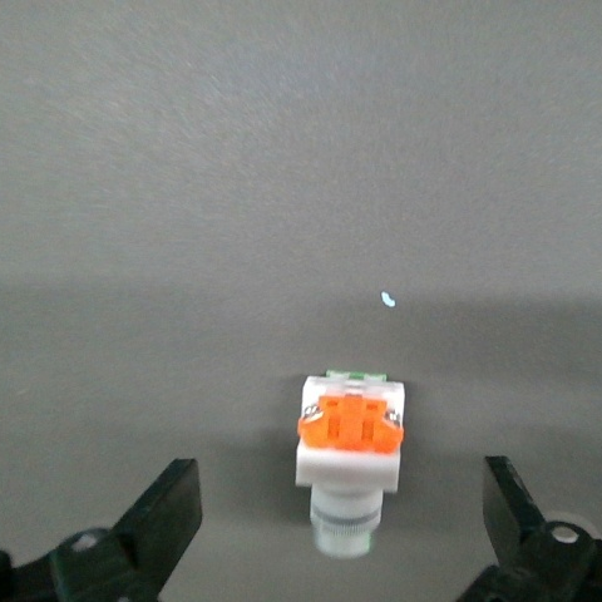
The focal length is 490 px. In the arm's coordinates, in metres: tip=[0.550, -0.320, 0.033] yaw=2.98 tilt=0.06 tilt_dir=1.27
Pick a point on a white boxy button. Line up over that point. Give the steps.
White boxy button: at (351, 467)
Spot straight below the gripper: (345, 476)
Offset right in the image: about 0.002 m
Offset up in the image: about 0.003 m
Image right, in the arm's axes = (cos(yaw), sin(yaw)) = (cos(2.98), sin(2.98)) = (-0.987, 0.161)
Image up, in the arm's axes = (-sin(yaw), cos(yaw)) = (-0.161, -0.987)
Move = offset right * image right + offset up * image up = 0.002 * (-0.987, 0.161) + 0.003 * (-0.161, -0.987) = (-0.002, -0.003) m
New position = tip + move = (0.550, -0.320) + (-0.002, -0.003) = (0.548, -0.323) m
Length of the move = sqrt((-0.002)^2 + (-0.003)^2) = 0.004 m
Lined up before moving (within 0.02 m)? 0.004 < 0.02, so yes
